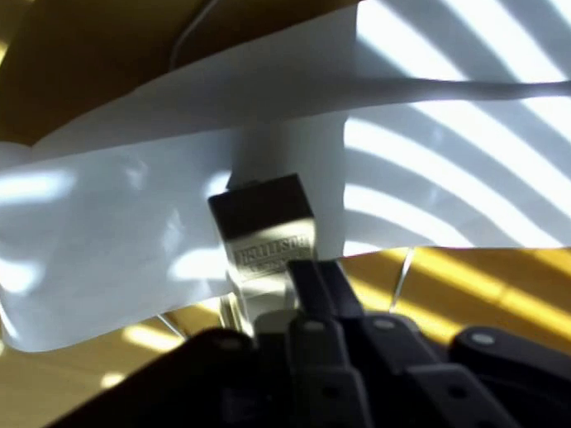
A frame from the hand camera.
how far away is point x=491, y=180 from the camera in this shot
Depth: 27.2 centimeters.

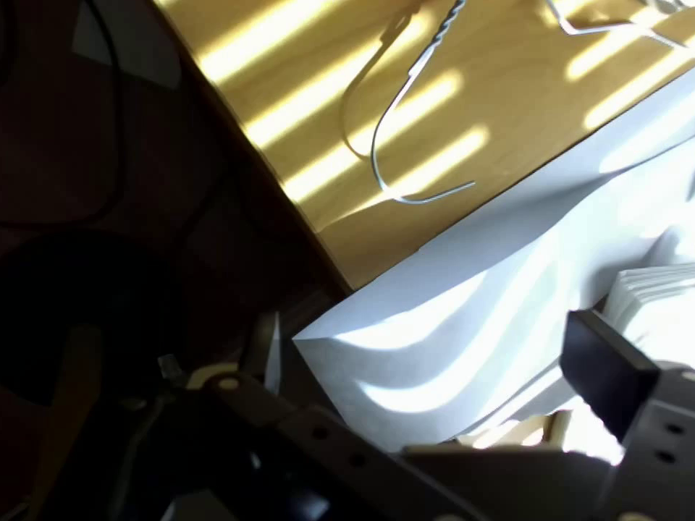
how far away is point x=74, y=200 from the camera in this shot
Depth: 89.0 centimeters.

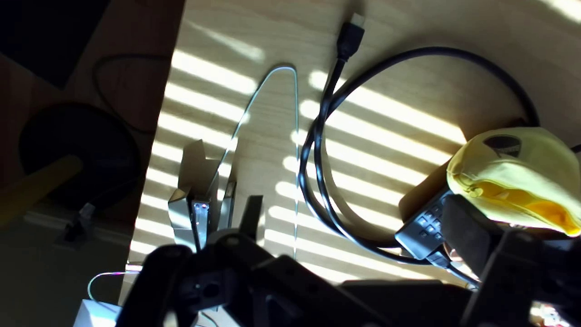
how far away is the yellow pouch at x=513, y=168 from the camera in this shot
Depth: 29.6 centimeters.

